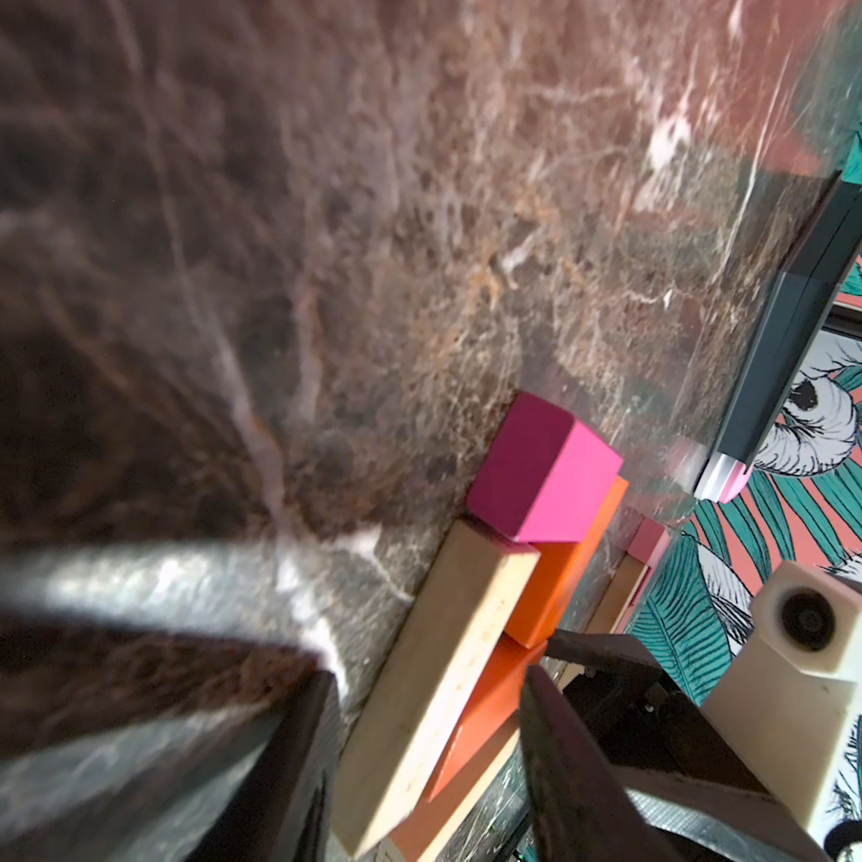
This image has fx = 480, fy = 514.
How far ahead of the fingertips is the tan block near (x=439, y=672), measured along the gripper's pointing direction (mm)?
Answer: Approx. 10 mm.
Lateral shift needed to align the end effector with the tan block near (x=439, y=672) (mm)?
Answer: Right by 4 mm.
